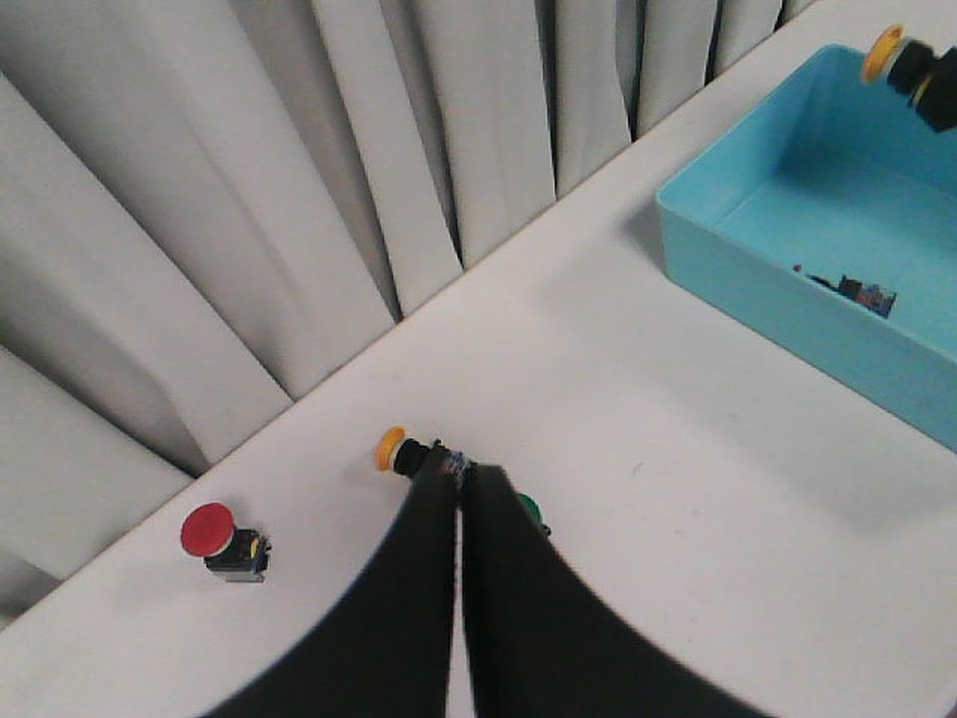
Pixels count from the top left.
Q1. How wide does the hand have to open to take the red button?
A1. 0.036 m

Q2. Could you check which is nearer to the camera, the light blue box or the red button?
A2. the red button

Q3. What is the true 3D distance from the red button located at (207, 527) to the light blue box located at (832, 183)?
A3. 0.600 m

